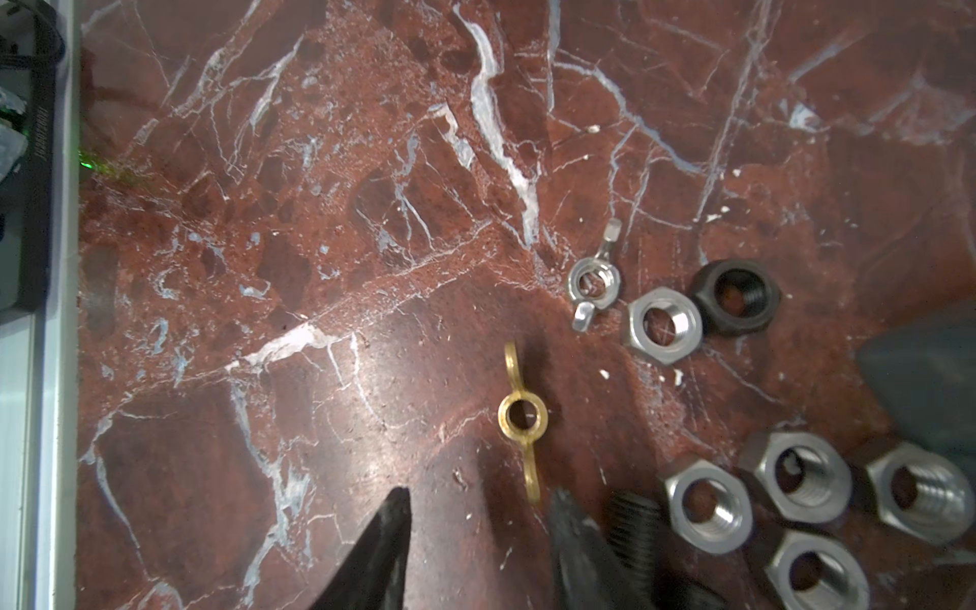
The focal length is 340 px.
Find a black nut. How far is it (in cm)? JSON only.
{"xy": [730, 276], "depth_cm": 12.1}
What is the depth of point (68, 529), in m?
0.154
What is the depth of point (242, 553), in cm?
14.0
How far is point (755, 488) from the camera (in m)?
0.110
